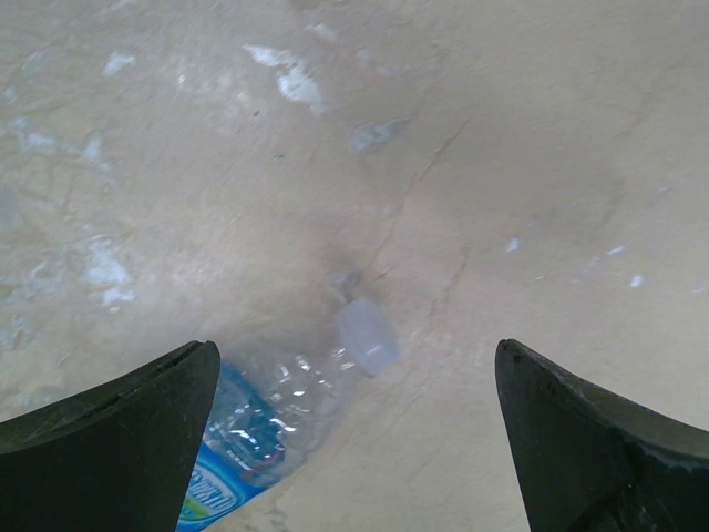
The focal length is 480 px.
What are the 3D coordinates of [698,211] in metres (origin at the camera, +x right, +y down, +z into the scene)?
(0.173, -0.028, 0.230)

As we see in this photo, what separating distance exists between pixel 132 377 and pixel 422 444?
19.1 centimetres

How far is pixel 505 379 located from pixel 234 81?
160 mm

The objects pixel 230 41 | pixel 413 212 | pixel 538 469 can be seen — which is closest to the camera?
pixel 538 469

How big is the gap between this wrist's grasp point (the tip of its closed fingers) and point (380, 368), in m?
0.103

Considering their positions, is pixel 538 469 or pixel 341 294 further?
pixel 341 294

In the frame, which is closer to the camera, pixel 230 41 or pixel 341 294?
pixel 230 41

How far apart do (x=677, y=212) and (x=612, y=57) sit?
84 millimetres

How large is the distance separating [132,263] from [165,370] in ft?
0.416

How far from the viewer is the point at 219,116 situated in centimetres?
20.8

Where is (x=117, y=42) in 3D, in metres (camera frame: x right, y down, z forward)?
(-0.096, -0.090, 0.198)

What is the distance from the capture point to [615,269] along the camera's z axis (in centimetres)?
23.7

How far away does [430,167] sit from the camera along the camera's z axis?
0.715ft

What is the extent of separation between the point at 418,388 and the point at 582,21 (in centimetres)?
19.0

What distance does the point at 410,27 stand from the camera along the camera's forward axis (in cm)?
20.1

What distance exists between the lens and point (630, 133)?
0.712 ft

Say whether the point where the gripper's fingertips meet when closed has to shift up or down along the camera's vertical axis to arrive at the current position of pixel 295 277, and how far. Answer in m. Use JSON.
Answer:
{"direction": "up", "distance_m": 0.020}

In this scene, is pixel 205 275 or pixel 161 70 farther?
pixel 205 275

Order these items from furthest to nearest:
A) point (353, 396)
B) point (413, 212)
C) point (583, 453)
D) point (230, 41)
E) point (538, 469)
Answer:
point (353, 396) > point (413, 212) > point (230, 41) > point (538, 469) > point (583, 453)

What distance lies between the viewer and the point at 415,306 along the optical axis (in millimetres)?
238

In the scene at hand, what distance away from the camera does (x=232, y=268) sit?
22.7 cm

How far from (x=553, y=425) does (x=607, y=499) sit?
0.023m

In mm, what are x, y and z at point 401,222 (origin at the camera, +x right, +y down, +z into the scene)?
(22, -21, 225)

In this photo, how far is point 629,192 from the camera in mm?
225

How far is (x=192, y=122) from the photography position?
20.8cm

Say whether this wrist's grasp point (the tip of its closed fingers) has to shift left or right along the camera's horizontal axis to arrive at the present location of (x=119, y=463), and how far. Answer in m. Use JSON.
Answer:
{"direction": "left", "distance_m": 0.046}

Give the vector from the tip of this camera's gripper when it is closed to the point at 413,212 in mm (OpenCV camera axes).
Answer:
(28, -51, 75)
